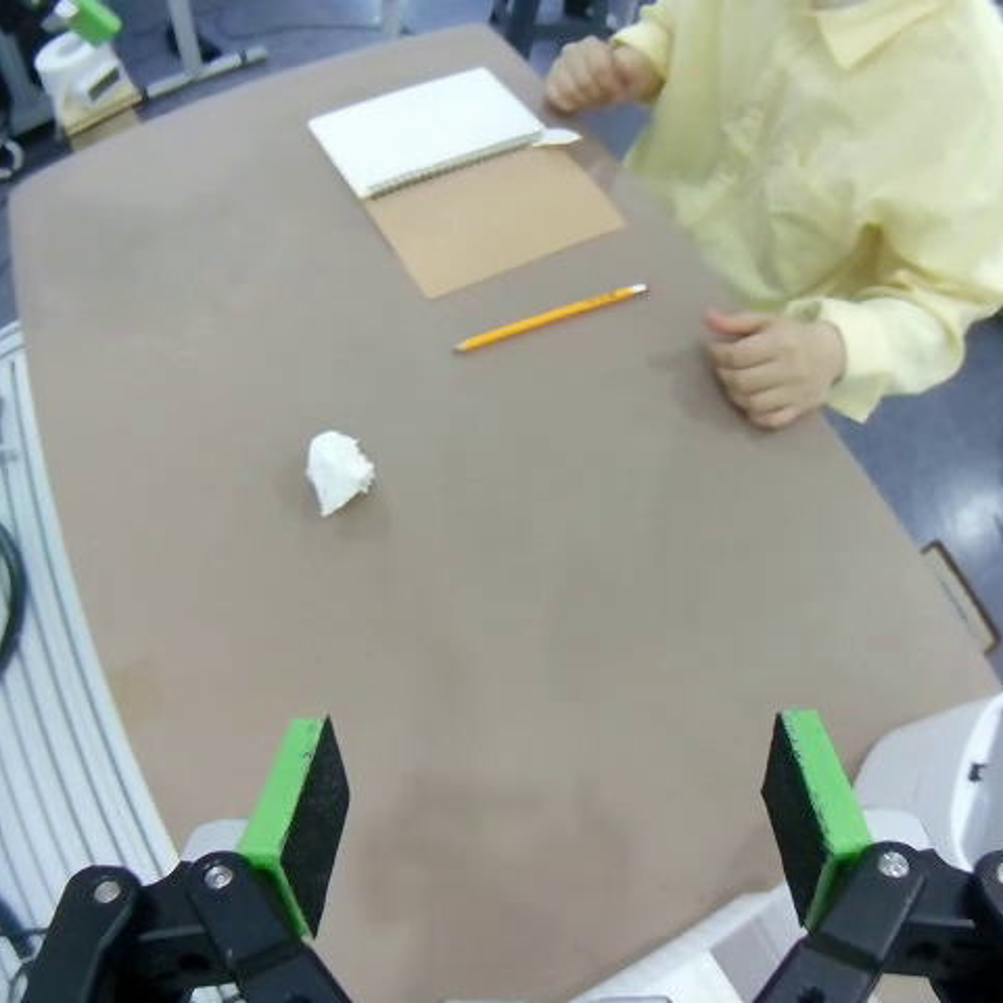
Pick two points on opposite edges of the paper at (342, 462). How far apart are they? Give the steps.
Physical size ≈ 4.1 cm
Edge pixels: (312, 482), (361, 451)
Size in the image = √((361 - 312)² + (482 - 451)²) = 58 px
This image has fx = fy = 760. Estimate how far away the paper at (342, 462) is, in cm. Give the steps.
Distance from the camera = focal length × physical size / size in the image = 760 × 4.1 / 58 = 53.7 cm
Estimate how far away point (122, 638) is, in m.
0.46
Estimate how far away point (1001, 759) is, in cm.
45.9
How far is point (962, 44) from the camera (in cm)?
47.8
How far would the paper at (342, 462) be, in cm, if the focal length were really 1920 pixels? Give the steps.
Distance from the camera = focal length × physical size / size in the image = 1920 × 4.1 / 58 = 135.7 cm
